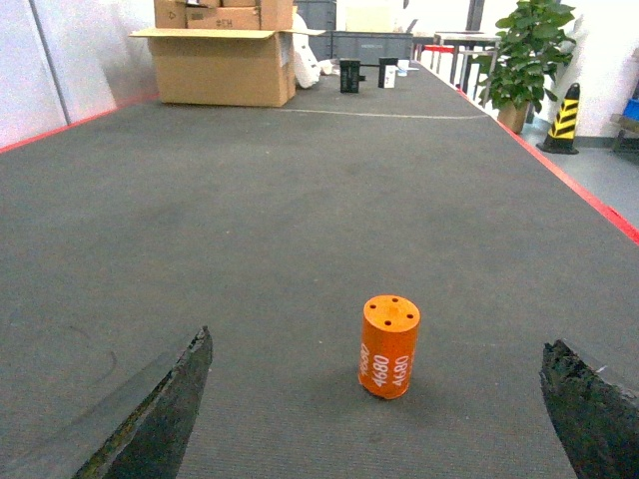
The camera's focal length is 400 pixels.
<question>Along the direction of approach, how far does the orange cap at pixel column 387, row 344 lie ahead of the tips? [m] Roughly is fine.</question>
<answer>0.15m</answer>
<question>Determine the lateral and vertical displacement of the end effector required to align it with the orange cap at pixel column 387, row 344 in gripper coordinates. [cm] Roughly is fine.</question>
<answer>right by 4cm; down by 15cm</answer>
